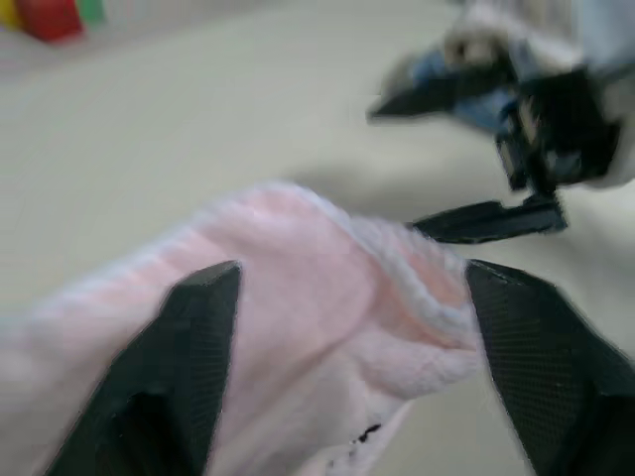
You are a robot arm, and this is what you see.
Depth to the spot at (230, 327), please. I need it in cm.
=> ~9.5 cm.
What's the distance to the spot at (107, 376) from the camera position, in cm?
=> ~6.2 cm.
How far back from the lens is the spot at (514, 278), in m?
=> ~0.084 m.
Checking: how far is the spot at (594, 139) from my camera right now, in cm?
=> ~17.6 cm.
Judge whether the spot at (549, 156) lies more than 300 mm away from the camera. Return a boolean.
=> False
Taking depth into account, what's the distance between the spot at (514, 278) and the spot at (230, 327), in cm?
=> ~6.6 cm.
